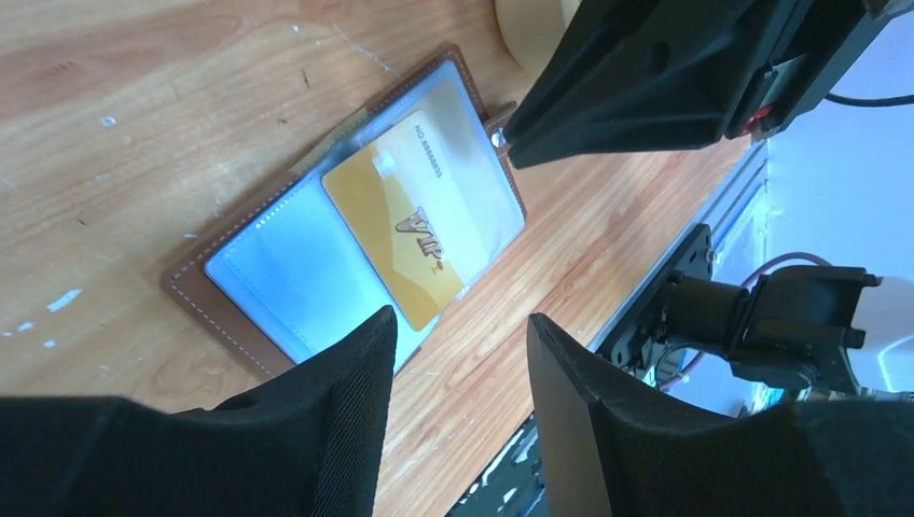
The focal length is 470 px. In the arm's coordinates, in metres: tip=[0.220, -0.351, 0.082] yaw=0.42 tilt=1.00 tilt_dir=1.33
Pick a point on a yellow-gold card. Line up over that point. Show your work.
Yellow-gold card: at (391, 187)
Where the gripper would land: (367, 291)
Offset right in the picture ≈ 0.010 m
Offset up in the picture ≈ 0.043 m
Picture right, in the arm's axes = (cos(yaw), sin(yaw)) = (cos(0.42), sin(0.42)) = (0.913, 0.408)
Picture up, in the arm's axes = (-sin(yaw), cos(yaw)) = (-0.408, 0.913)
Move = offset right × picture right + offset up × picture up = 0.010 × (0.913, 0.408) + 0.043 × (-0.408, 0.913) = (-0.008, 0.043) m
Target = tip + move = (0.220, -0.351) + (-0.008, 0.043) = (0.212, -0.308) m
Length of the move = √((-0.008)² + 0.043²) = 0.044 m
Lined up before the move (within 0.02 m)? 0.044 ≥ 0.02, so no
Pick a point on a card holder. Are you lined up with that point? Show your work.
Card holder: at (252, 263)
Where the gripper would land: (367, 291)
Offset right in the picture ≈ -0.046 m
Offset up in the picture ≈ 0.016 m
Picture right, in the arm's axes = (cos(yaw), sin(yaw)) = (cos(0.42), sin(0.42)) = (0.913, 0.408)
Picture up, in the arm's axes = (-sin(yaw), cos(yaw)) = (-0.408, 0.913)
Move = offset right × picture right + offset up × picture up = -0.046 × (0.913, 0.408) + 0.016 × (-0.408, 0.913) = (-0.049, -0.004) m
Target = tip + move = (0.220, -0.351) + (-0.049, -0.004) = (0.171, -0.355) m
Length of the move = √((-0.049)² + (-0.004)²) = 0.049 m
Lined up (within 0.02 m)? 0.049 ≥ 0.02, so no
